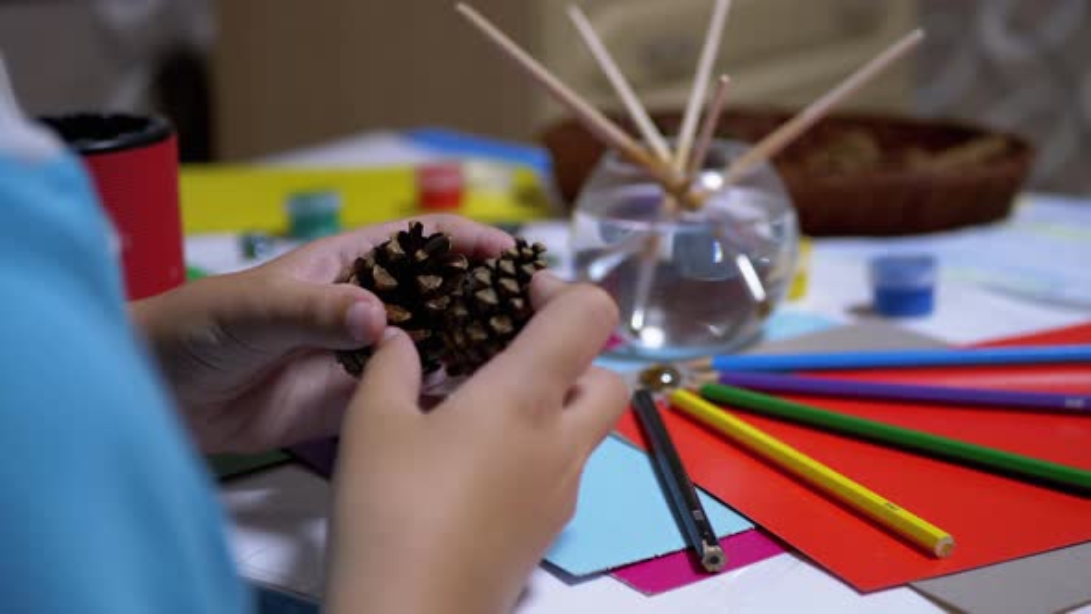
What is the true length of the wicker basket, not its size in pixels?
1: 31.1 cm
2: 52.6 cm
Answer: 1
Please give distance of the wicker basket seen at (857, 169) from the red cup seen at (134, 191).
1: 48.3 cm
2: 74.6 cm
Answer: 1
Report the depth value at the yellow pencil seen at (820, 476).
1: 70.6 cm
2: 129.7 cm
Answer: 1
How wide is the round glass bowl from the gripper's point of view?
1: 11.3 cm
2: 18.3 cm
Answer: 1
